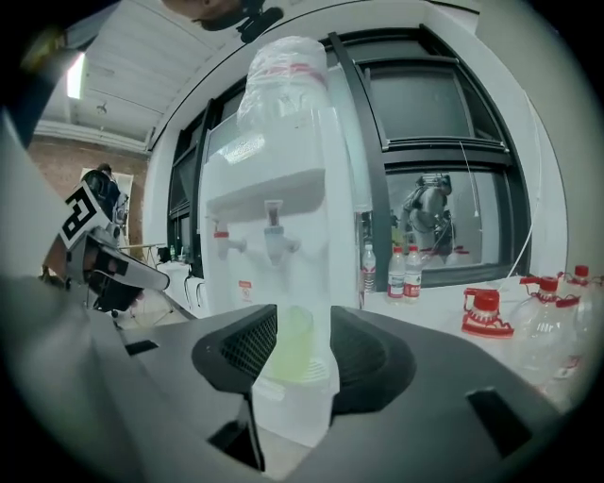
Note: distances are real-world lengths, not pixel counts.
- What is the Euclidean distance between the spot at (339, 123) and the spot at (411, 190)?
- 77.6 cm.
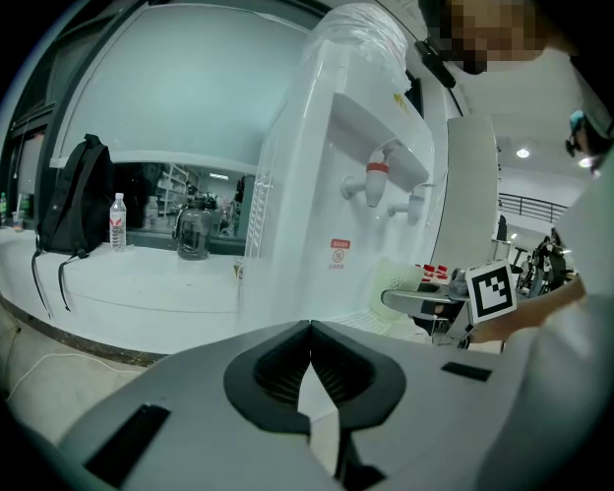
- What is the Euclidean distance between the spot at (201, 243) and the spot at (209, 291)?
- 21.5 cm.
